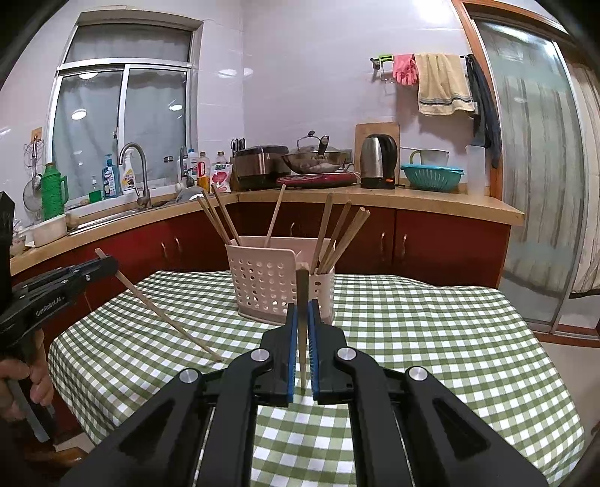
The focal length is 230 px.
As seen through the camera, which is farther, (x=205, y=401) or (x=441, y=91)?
(x=441, y=91)

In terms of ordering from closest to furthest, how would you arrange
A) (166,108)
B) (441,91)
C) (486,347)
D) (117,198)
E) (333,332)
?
1. (333,332)
2. (486,347)
3. (441,91)
4. (117,198)
5. (166,108)

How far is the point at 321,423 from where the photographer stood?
20.9cm

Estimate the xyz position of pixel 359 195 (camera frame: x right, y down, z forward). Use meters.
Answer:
(0.182, -0.183, 0.698)

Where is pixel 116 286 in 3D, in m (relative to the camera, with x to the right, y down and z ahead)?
(-0.663, 0.121, 0.624)

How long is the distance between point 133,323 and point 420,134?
4.516ft

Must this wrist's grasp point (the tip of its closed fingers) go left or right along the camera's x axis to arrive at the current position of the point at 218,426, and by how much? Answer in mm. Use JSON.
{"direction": "left", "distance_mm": 22}

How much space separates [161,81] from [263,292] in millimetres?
1862

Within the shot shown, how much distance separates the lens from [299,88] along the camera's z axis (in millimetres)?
1260

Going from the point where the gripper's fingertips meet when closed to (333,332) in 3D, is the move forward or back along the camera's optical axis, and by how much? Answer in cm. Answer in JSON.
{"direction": "back", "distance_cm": 3.5}

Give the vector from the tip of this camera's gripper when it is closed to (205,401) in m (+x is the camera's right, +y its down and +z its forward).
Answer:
(-0.033, 0.013, -0.069)

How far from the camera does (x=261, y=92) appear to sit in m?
1.442

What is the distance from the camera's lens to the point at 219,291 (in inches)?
20.97

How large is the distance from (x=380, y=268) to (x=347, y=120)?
3.071 ft

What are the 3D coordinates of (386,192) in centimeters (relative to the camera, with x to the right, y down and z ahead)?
(29.0, -20.5, 72.7)

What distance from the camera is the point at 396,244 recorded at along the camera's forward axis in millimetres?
685

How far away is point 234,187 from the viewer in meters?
1.357

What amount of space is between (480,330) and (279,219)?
2.664ft

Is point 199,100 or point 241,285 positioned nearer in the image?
point 241,285

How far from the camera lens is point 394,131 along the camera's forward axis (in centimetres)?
102.0

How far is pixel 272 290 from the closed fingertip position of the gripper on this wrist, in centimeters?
25.8

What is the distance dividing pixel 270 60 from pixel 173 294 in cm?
176.7

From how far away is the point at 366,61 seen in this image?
3.134ft

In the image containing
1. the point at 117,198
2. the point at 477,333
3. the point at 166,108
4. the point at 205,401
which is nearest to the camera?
the point at 205,401

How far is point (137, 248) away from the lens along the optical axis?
0.688m

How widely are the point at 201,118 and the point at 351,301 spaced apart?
5.219 feet

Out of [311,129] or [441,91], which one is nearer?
[441,91]
